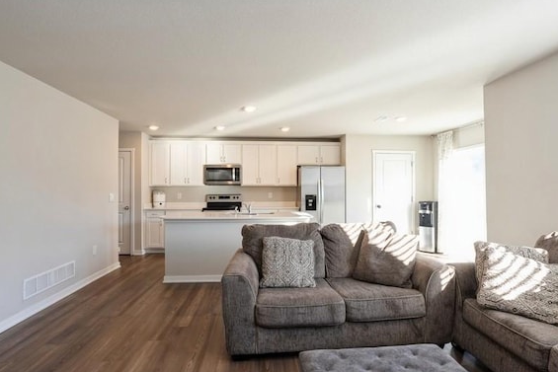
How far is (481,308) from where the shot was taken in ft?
6.48

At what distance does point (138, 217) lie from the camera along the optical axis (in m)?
5.81

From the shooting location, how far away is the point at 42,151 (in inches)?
128

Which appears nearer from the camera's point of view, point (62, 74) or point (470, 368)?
point (470, 368)

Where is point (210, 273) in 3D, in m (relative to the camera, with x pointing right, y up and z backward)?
(-0.90, -1.16, -4.08)

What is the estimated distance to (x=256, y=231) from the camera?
9.21 ft

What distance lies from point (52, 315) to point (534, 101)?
493 centimetres

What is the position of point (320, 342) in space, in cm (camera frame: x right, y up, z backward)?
(29, -110, -215)

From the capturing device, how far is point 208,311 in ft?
10.0

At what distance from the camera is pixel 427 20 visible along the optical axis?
2.06m

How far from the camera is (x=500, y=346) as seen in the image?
5.89ft

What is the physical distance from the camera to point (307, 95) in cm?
365

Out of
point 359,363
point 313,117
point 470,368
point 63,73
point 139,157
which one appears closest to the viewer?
point 359,363

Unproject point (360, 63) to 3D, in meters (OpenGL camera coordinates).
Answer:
(0.73, 1.09, -2.76)

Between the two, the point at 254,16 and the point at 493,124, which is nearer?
the point at 254,16

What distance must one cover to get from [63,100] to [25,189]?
3.87 feet

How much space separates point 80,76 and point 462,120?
5.23m

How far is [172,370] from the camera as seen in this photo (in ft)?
6.69

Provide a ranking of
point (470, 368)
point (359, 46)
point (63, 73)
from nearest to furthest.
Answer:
1. point (470, 368)
2. point (359, 46)
3. point (63, 73)

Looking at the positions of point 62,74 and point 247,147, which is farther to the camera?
point 247,147

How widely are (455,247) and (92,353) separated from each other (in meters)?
5.62

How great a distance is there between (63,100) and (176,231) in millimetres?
1997

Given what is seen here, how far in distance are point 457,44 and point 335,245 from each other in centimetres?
192
